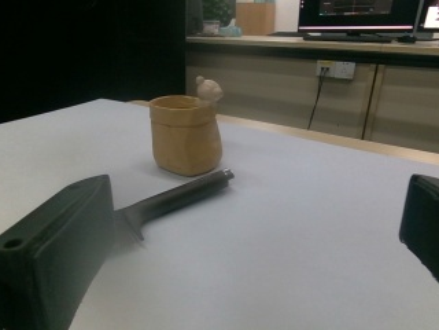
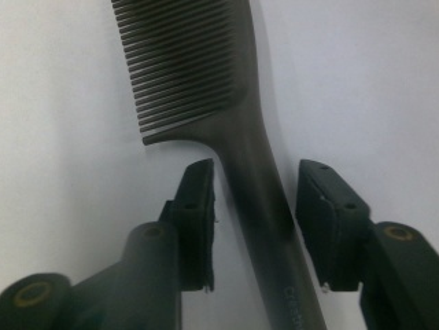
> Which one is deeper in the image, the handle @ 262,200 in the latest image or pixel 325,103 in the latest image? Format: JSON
{"estimate": "pixel 325,103 in the latest image"}
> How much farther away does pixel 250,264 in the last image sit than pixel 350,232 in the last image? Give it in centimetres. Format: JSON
{"estimate_cm": 5.1}
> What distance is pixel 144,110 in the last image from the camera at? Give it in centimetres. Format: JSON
{"estimate_cm": 11.9}
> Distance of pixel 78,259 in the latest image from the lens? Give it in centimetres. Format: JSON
{"estimate_cm": 12.5}
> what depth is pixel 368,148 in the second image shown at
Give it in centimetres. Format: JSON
{"estimate_cm": 11.6}
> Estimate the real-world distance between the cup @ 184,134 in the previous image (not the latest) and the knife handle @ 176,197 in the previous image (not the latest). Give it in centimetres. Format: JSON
{"estimate_cm": 7.6}
